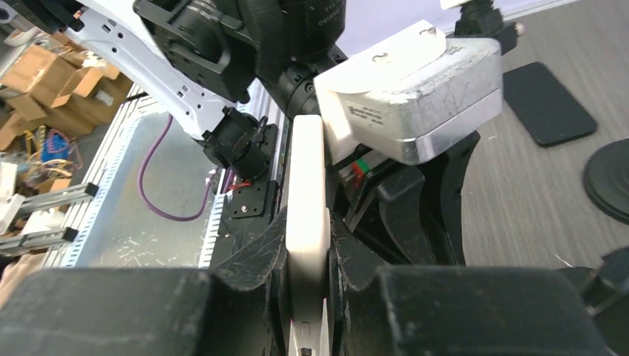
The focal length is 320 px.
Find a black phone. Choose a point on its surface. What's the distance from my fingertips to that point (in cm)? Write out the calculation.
Where the fingertips would meet: pixel (309, 215), depth ≈ 14.9 cm
Black phone: pixel (558, 122), depth ≈ 42.4 cm
Ahead = object depth - fingertip depth = 42.4 - 14.9 = 27.5 cm
Right of the fingertips ≈ 32.6 cm
Down from the fingertips ≈ -9.3 cm
Total distance = sqrt(ahead^2 + right^2 + down^2) = sqrt(27.5^2 + 32.6^2 + (-9.3)^2) = 43.7 cm
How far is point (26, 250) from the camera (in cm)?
75.9
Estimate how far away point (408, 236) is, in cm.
17.1
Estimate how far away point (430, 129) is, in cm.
9.4
